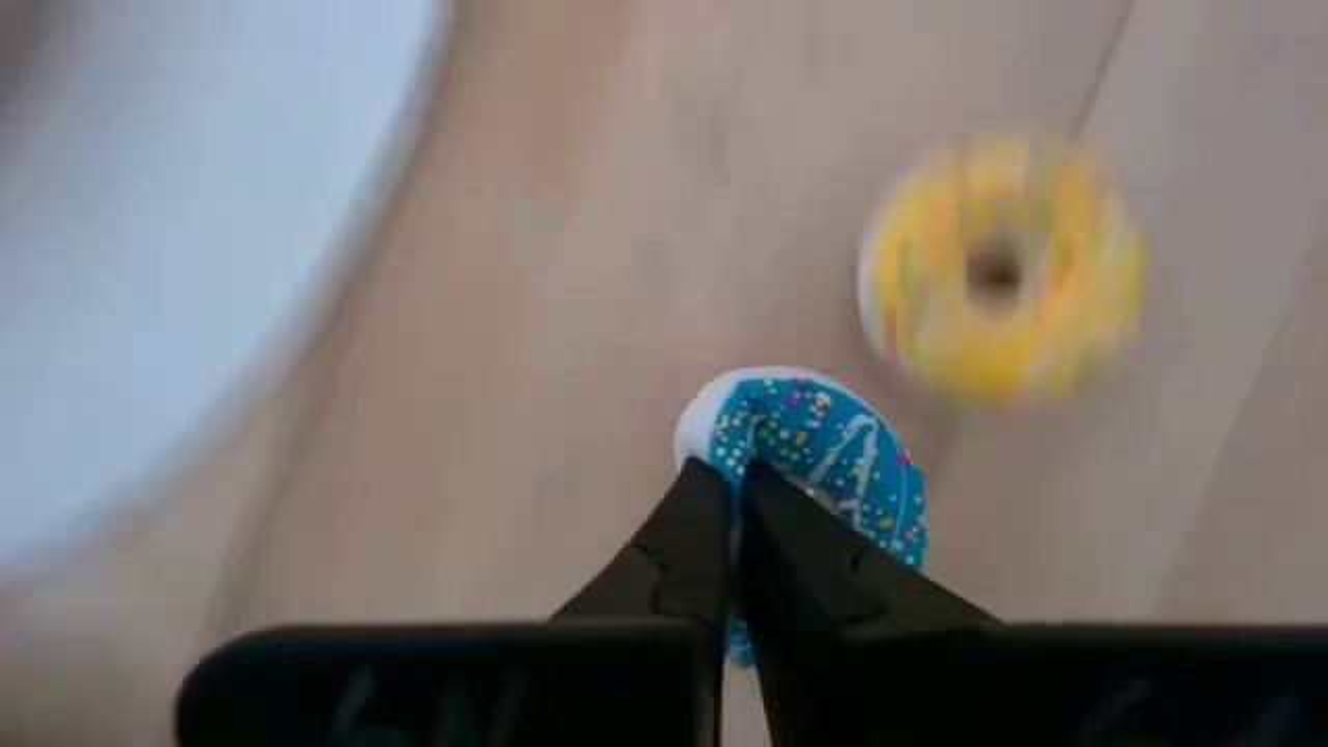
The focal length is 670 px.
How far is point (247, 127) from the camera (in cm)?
15.3
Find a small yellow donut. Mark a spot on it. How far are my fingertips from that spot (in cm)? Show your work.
Where the fingertips would meet: pixel (732, 498), depth: about 11.0 cm
Small yellow donut: pixel (1003, 247), depth: about 12.0 cm
Ahead = object depth - fingertip depth = 12.0 - 11.0 = 1.0 cm
Right of the fingertips: about 5.0 cm
Down from the fingertips: about -4.3 cm
Total distance = sqrt(ahead^2 + right^2 + down^2) = sqrt(1.0^2 + 5.0^2 + (-4.3)^2) = 6.7 cm
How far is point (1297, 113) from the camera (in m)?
0.130
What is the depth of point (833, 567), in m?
0.069
